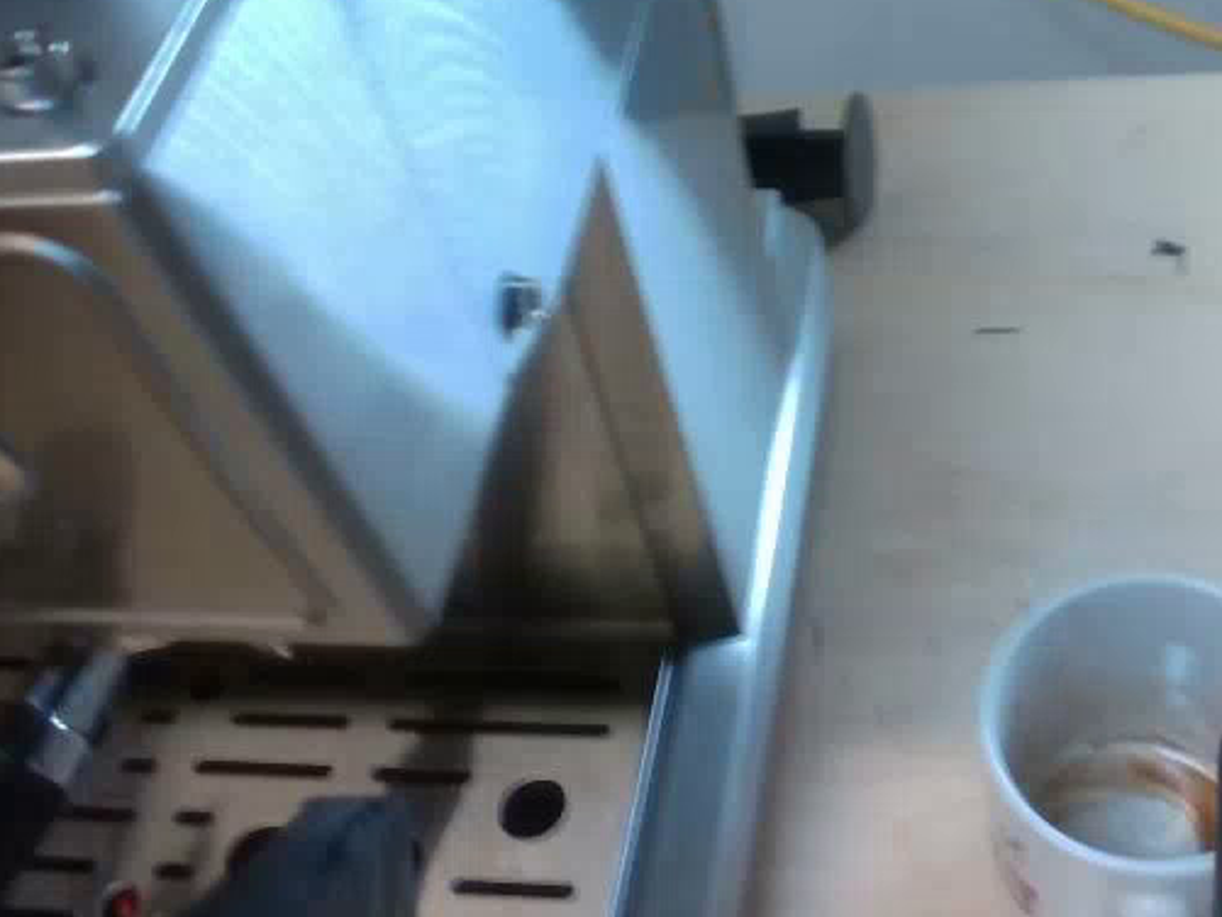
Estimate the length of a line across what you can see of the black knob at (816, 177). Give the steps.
Real span ≈ 4.6 cm
Edge pixels: (807, 128), (830, 245)
Span in the image = √((830 - 807)² + (245 - 128)²) = 119 px
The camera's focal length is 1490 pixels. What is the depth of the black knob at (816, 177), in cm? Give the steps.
Distance = focal length · real span / span in the image = 1490 · 4.6 / 119 = 57.6 cm
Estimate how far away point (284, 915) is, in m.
0.088
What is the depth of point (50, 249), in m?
0.170
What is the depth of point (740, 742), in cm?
42.0
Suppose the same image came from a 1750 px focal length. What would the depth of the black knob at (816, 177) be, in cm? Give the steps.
Distance = focal length · real span / span in the image = 1750 · 4.6 / 119 = 67.6 cm
